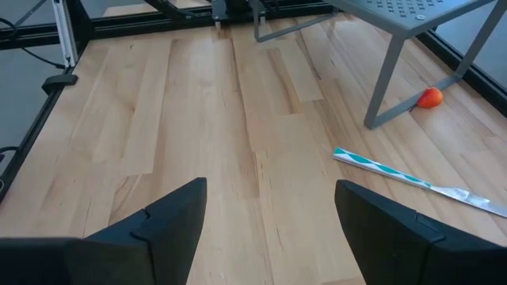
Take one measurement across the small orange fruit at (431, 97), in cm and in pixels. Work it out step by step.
True size: about 3.1 cm
Edges: (425, 108), (437, 90)
Size in the image = sqrt((437 - 425)^2 + (108 - 90)^2) = 22 px
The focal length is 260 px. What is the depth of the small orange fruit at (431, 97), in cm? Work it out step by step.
Depth = focal length * true size / size in the image = 260 * 3.1 / 22 = 36.6 cm
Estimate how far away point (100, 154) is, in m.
0.377
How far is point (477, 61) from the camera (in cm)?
47.0
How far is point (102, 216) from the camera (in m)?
0.313
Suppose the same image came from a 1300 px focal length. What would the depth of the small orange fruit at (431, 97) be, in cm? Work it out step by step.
Depth = focal length * true size / size in the image = 1300 * 3.1 / 22 = 183.2 cm
